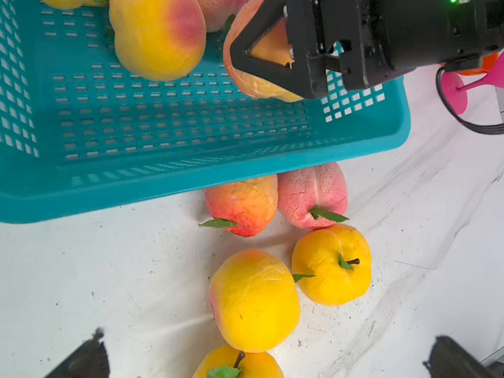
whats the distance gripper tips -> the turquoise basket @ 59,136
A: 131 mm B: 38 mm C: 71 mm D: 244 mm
D
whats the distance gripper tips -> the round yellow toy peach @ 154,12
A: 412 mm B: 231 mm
B
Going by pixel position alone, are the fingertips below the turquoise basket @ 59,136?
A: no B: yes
B
